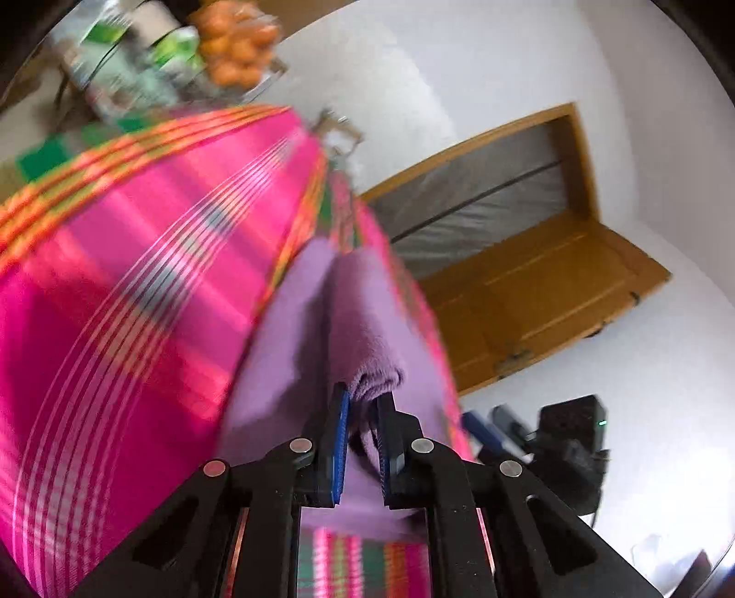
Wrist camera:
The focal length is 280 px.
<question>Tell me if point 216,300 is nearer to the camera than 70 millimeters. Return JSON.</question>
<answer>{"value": false}</answer>
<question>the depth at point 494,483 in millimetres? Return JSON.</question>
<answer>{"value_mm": 63}</answer>
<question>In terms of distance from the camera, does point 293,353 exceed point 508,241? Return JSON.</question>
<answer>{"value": false}</answer>
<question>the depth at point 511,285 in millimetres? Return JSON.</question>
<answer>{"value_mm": 1483}</answer>
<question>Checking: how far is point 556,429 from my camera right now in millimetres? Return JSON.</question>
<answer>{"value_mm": 238}</answer>
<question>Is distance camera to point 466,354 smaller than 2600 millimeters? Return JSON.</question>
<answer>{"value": true}</answer>
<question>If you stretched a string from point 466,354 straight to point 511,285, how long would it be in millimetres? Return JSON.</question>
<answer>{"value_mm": 527}</answer>
